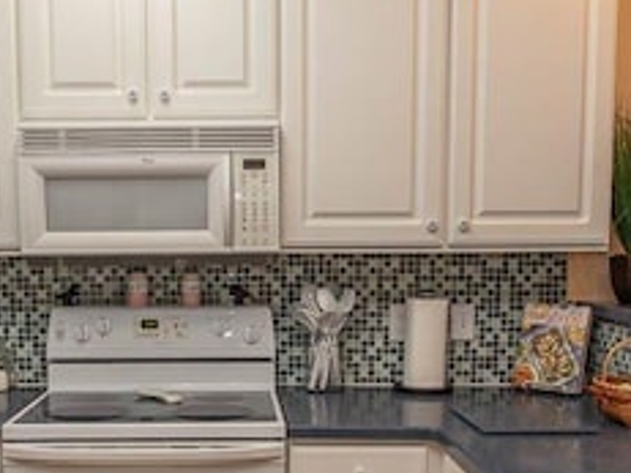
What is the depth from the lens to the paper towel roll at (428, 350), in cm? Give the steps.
Edge pixels: (428, 297), (424, 392)
Physical size across the view: about 29.6 cm
Size in pixels = sqrt((428 - 424)^2 + (392 - 297)^2) = 95 px
Focal length: about 800 px
Distance = focal length * physical size / size in pixels = 800 * 29.6 / 95 = 249.3 cm
